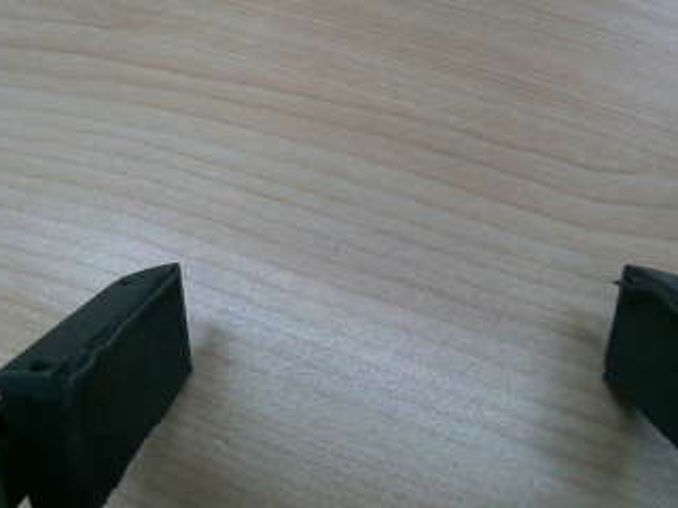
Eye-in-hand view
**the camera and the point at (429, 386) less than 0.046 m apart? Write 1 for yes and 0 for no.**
0

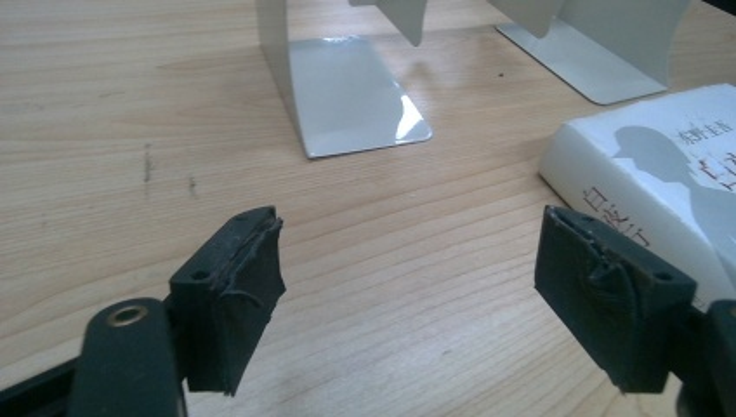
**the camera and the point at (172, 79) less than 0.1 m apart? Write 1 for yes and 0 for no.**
0

